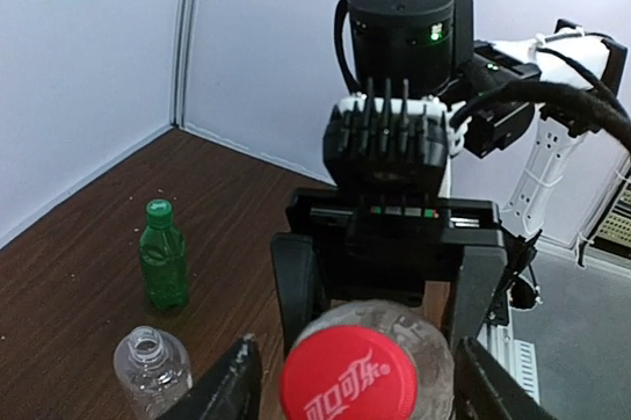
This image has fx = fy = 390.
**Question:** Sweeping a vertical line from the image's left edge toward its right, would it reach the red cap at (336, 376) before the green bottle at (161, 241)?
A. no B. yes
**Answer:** A

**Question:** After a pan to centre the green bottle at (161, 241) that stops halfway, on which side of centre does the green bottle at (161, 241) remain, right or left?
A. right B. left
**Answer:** B

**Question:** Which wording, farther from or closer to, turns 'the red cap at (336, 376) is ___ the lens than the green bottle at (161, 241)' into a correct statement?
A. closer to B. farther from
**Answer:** A

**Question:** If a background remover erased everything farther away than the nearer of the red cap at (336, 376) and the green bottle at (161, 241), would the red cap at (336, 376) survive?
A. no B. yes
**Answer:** B

